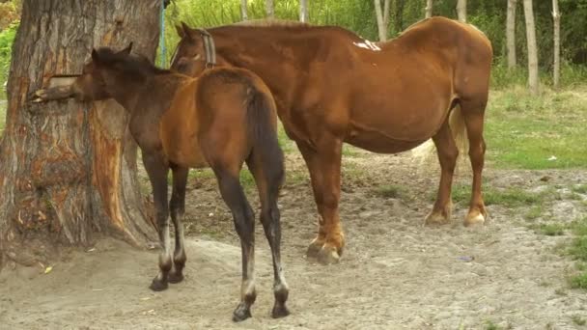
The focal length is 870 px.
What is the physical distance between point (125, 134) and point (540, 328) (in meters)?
3.23

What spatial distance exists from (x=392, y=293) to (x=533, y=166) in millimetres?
5596

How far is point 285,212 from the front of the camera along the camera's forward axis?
8734 mm

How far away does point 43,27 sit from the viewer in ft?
20.0

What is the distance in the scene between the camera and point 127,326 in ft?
17.2

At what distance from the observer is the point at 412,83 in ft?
24.8

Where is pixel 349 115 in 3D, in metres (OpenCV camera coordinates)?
(0.45, -0.41, 7.14)

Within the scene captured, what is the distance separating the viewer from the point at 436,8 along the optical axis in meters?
27.4

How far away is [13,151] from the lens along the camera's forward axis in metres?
6.11

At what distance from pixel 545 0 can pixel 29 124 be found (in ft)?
72.6

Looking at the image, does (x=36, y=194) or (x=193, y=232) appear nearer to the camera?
(x=36, y=194)

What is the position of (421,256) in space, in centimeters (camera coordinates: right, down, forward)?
(103, 73, 702)

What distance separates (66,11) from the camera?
241 inches

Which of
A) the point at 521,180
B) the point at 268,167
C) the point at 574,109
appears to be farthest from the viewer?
the point at 574,109

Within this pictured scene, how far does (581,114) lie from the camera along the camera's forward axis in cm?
1634

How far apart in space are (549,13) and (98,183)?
2190 cm

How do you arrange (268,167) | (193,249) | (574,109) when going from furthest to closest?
1. (574,109)
2. (193,249)
3. (268,167)

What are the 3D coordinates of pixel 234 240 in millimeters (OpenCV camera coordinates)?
(-520, 664, 7656)

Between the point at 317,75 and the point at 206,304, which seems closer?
the point at 206,304

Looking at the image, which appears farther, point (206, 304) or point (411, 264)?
point (411, 264)

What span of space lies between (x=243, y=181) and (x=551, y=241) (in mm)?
3855

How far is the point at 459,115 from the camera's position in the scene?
27.6ft

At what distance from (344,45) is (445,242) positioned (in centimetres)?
189
